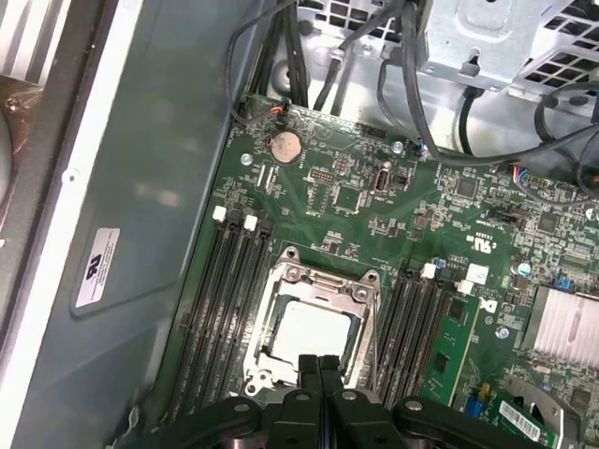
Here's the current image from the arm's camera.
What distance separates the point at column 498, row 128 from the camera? About 0.259 m
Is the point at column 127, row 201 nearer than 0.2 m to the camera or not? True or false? True
